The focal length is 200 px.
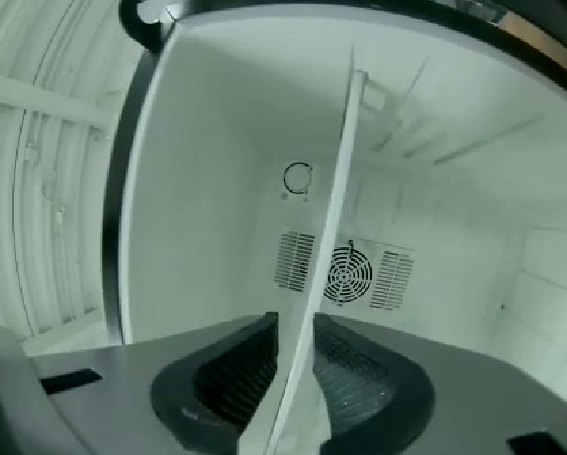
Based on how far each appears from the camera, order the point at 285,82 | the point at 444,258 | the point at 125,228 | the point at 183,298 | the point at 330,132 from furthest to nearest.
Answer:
1. the point at 444,258
2. the point at 330,132
3. the point at 183,298
4. the point at 285,82
5. the point at 125,228

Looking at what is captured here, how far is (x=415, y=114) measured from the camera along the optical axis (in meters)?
0.13

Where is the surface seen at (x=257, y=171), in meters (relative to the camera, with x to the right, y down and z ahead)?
(-0.036, -0.076, 0.273)

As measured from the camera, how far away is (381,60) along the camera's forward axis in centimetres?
8.6

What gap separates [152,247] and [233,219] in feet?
0.40

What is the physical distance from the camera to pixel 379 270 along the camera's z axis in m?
0.28

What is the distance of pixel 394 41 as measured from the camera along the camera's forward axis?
0.229 ft

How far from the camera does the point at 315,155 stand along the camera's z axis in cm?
27.4

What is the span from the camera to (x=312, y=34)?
0.08m

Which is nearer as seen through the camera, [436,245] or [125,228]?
[125,228]

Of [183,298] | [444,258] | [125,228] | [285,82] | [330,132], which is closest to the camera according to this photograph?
[125,228]

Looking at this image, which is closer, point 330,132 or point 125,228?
point 125,228

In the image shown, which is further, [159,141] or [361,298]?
[361,298]

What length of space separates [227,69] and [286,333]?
338mm

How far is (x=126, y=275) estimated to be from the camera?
111mm

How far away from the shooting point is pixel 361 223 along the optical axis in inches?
10.79

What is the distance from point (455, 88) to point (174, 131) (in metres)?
0.18

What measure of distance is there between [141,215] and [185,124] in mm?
68

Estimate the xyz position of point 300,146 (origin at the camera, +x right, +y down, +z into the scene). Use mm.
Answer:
(23, -113, 270)

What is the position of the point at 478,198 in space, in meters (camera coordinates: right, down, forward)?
(0.286, -0.038, 0.230)

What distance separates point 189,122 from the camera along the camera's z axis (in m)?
0.13

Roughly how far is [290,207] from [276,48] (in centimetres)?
21.1

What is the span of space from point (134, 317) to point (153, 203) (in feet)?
0.26
